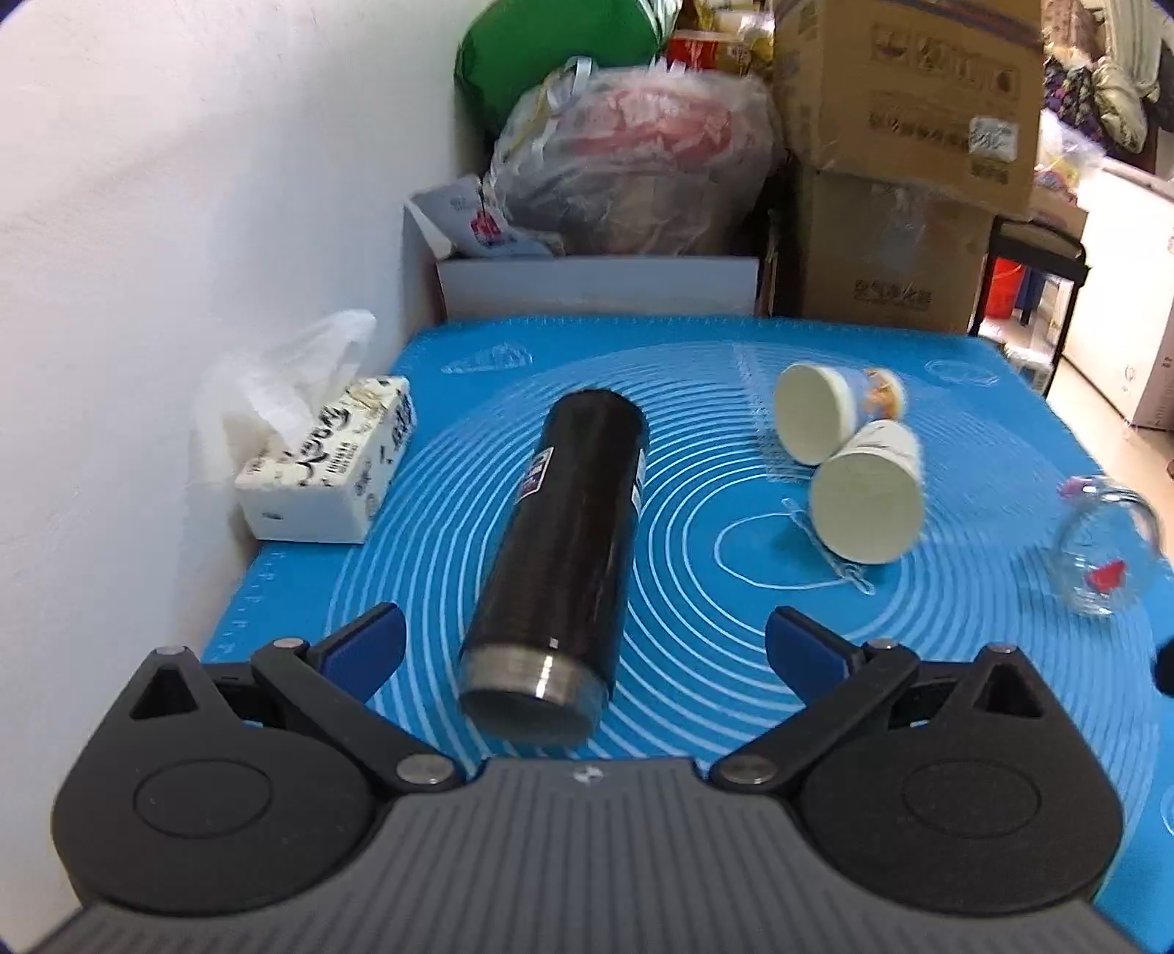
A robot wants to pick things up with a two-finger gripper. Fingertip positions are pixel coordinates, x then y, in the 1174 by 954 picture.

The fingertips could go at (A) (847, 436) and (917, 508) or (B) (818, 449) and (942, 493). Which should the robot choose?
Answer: B

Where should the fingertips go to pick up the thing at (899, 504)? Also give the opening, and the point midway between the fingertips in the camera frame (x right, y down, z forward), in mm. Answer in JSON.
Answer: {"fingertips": [[821, 458], [938, 496]], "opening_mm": 77, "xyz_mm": [170, 0, 289]}

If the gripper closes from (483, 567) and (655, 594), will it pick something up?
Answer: Yes

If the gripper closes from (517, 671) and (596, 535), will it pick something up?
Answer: No

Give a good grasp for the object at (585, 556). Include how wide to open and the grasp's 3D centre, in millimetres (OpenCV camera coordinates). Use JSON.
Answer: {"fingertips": [[491, 553], [655, 550]], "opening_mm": 82, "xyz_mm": [-9, 37, 268]}

